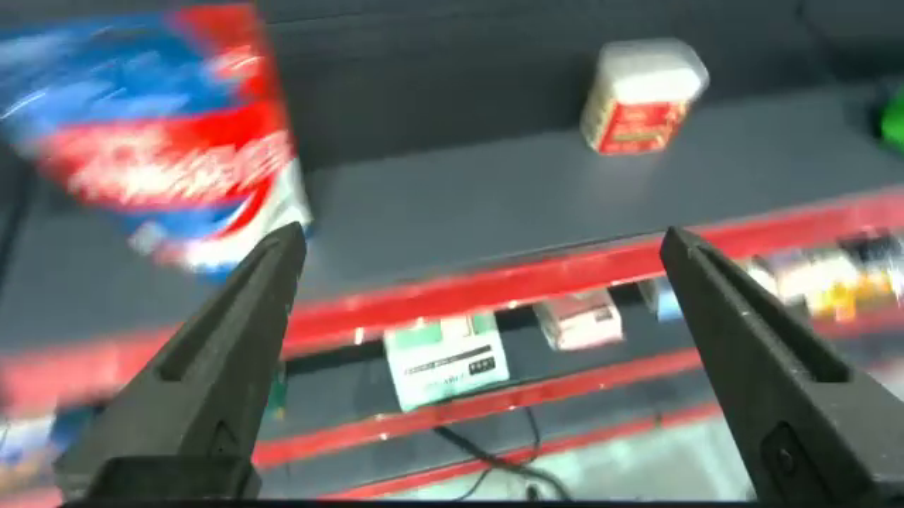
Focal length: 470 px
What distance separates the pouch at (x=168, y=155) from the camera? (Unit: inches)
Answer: 11.3 in
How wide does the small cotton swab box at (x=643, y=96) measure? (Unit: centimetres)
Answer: 8.6 cm
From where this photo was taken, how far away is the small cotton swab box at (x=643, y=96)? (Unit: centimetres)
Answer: 38.6 cm
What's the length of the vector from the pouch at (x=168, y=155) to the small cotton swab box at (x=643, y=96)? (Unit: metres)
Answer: 0.358 m
